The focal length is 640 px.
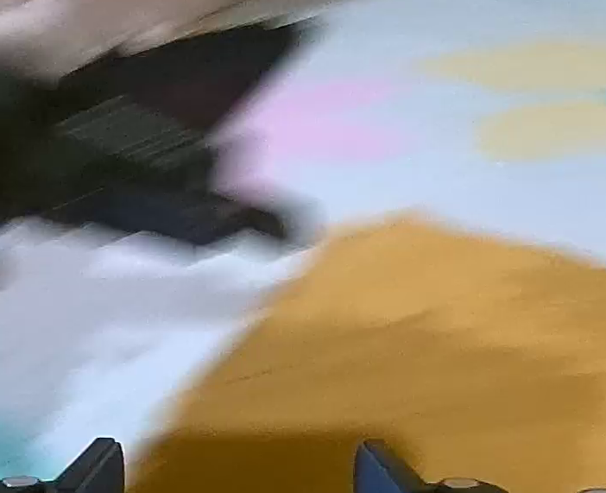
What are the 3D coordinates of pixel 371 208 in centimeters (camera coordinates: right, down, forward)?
(4.0, -2.2, 38.1)

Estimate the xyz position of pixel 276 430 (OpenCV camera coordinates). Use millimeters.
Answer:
(-10, 73, 254)

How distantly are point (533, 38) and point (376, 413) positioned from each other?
1.435 ft

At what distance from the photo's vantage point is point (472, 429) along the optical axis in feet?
0.784

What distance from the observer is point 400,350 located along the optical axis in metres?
0.281

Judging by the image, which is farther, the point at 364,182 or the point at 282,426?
the point at 364,182

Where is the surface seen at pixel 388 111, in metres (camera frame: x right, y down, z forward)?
(0.064, -0.101, 0.479)

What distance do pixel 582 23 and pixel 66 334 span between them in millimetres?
537

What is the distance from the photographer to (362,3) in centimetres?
70.7

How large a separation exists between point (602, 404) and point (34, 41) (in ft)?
2.108

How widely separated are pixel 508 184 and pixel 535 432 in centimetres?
18.4

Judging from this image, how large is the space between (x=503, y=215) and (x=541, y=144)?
86mm

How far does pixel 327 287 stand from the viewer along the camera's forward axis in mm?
323

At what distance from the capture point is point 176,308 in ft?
1.088

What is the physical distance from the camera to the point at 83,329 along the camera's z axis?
13.05 inches

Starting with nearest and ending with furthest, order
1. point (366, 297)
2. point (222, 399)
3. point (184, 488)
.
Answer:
point (184, 488) < point (222, 399) < point (366, 297)

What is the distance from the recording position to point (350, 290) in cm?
31.8

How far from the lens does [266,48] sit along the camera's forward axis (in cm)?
60.9

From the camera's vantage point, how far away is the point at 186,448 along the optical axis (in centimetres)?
25.3

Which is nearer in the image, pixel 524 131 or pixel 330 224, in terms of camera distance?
pixel 330 224

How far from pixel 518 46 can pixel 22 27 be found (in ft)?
1.671

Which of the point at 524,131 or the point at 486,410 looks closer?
the point at 486,410

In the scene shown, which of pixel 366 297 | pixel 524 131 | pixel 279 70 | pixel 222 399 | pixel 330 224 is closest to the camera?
pixel 222 399
